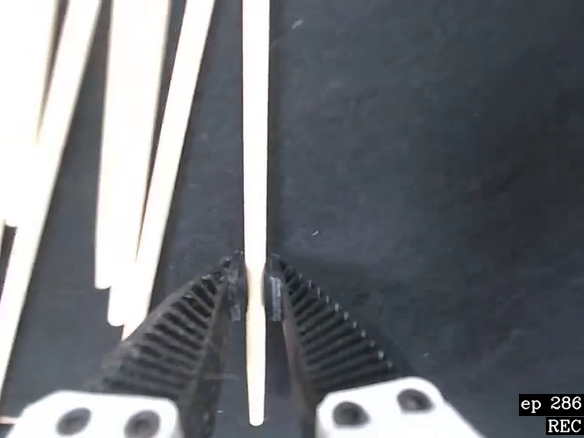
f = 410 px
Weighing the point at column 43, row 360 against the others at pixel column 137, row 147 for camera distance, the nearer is the others at pixel column 137, row 147.
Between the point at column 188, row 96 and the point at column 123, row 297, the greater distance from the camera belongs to the point at column 123, row 297.
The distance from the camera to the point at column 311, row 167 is 11.8 cm.
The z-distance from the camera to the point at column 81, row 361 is 14.4 cm.
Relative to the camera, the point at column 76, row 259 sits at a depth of 12.8 cm.
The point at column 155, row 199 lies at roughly 12.1 cm from the camera.
